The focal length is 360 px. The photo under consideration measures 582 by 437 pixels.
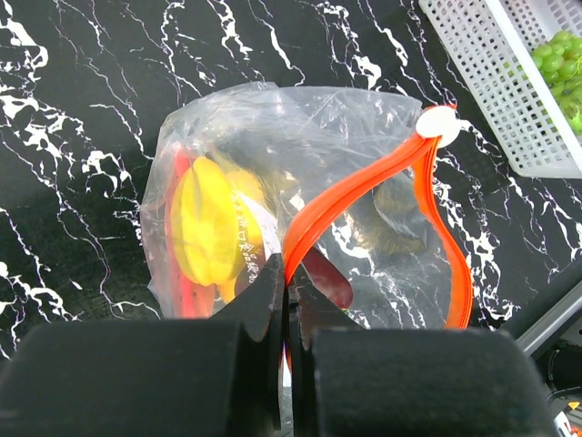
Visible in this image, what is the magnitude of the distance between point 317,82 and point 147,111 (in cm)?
18.7

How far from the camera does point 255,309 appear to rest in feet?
0.30

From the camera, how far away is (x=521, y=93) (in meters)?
0.38

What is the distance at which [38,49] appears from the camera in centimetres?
33.0

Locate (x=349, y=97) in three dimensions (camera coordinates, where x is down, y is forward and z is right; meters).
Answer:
(-0.142, 0.406, 0.066)

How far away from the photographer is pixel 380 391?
1.31 inches

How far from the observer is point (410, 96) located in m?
0.43

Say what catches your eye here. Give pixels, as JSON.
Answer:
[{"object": "white slider", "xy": [438, 125]}, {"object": "yellow fruit", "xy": [205, 228]}, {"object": "red-orange zipper", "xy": [356, 185]}]

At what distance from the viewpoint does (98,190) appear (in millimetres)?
329

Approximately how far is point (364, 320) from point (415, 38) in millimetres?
354

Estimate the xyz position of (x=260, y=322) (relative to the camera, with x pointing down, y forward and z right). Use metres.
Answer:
(0.023, 0.080, -0.007)

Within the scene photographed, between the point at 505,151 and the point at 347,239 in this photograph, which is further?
the point at 505,151

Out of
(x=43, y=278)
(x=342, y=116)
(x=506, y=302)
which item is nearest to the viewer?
(x=43, y=278)

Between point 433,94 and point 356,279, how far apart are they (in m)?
0.25

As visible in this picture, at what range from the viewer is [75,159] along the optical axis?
1.073 ft

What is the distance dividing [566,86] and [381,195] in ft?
0.91

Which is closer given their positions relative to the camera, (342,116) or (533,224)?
(342,116)

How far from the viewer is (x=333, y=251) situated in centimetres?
38.2
